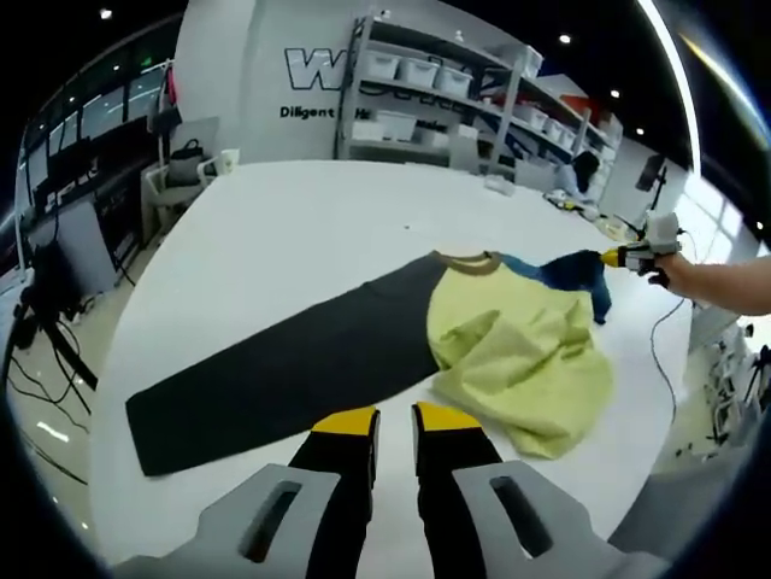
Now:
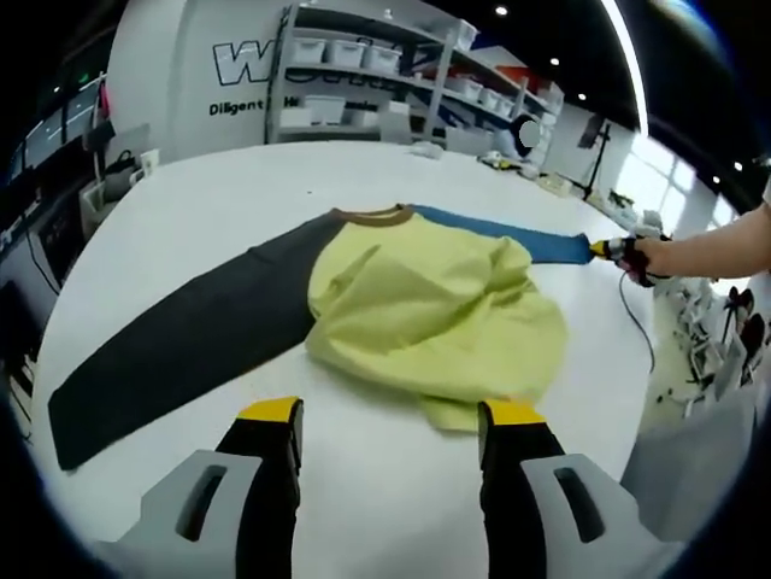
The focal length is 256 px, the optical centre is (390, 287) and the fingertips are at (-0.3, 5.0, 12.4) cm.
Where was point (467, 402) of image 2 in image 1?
[541, 434]
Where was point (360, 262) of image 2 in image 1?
[481, 321]
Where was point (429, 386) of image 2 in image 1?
[519, 420]
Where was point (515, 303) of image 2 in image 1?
[578, 357]
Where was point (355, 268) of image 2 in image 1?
[476, 324]
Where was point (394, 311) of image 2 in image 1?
[503, 362]
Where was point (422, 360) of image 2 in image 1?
[513, 399]
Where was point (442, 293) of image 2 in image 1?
[534, 348]
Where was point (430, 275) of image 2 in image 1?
[528, 334]
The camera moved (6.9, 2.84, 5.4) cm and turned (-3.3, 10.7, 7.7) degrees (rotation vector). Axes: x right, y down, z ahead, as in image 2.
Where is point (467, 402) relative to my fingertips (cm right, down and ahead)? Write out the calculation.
Match in image 1: (541, 434)
Lens distortion: too large to triangulate
Depth by eye ≈ 15.8 cm
Right of the camera ≈ 5.3 cm
Down from the camera ≈ 7.9 cm
From the fingertips = (right, down, depth) - fingertips = (5.3, 7.9, 15.8) - (-0.3, 5.0, 12.4) = (5.6, 2.9, 3.4) cm
If I closed now, would that point be between the fingertips? no
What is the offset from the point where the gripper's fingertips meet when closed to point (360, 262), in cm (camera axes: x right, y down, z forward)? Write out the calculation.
Match in image 1: (481, 321)
Lens distortion: too large to triangulate
Depth by eye ≈ 19.2 cm
Right of the camera = (x - centre x) × depth / focal length = (360 - 390) × 19.2 / 256 = -2.2 cm
Down from the camera = (y - centre y) × depth / focal length = (262 - 287) × 19.2 / 256 = -1.9 cm
From the fingertips = (right, down, depth) - fingertips = (-2.2, -1.9, 19.2) - (-0.3, 5.0, 12.4) = (-1.9, -6.9, 6.8) cm
If I closed now, would that point be between the fingertips? no
